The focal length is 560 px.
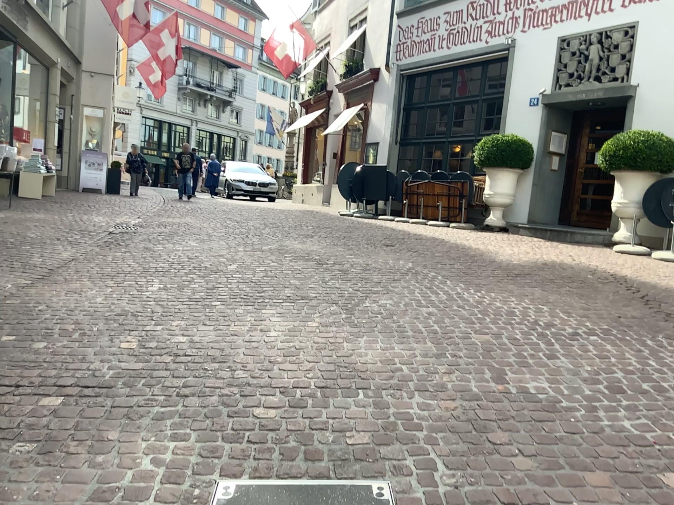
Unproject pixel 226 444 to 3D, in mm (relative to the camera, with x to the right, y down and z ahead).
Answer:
(-439, 802, 2340)

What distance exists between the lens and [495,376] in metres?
3.15

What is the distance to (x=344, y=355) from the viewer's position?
11.1ft

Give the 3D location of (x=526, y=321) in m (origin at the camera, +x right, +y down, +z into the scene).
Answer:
(1.47, 0.51, 4.21)

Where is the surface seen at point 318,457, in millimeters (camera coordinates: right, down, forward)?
(-53, 833, 2275)

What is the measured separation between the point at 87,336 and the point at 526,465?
2696 millimetres

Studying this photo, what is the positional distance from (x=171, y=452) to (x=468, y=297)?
322 centimetres

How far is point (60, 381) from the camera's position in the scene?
286cm

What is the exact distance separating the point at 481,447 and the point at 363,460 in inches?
20.7

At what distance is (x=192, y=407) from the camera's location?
2.65 meters

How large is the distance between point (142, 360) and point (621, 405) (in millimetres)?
2580

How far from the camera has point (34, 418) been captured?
8.13 feet

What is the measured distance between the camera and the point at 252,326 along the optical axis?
387 cm

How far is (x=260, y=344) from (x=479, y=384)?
134 centimetres

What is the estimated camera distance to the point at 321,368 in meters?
3.17

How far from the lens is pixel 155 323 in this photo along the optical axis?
3.87m

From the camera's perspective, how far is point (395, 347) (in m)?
3.55
